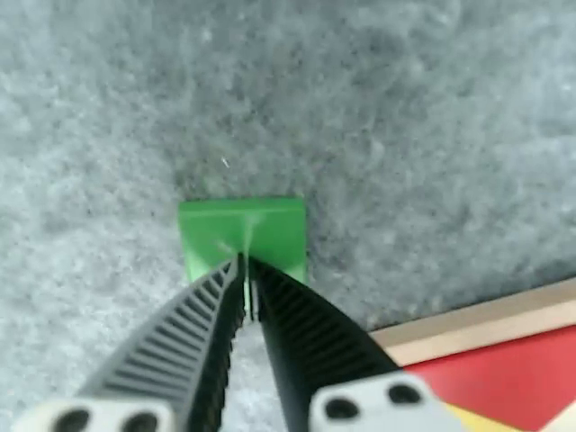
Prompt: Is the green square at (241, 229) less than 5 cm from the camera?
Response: No.

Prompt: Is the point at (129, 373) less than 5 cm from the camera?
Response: No.

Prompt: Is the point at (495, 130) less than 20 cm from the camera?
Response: Yes.

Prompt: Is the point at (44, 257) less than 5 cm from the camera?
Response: No.

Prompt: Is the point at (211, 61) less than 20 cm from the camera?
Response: Yes.

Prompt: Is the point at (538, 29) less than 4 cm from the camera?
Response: No.

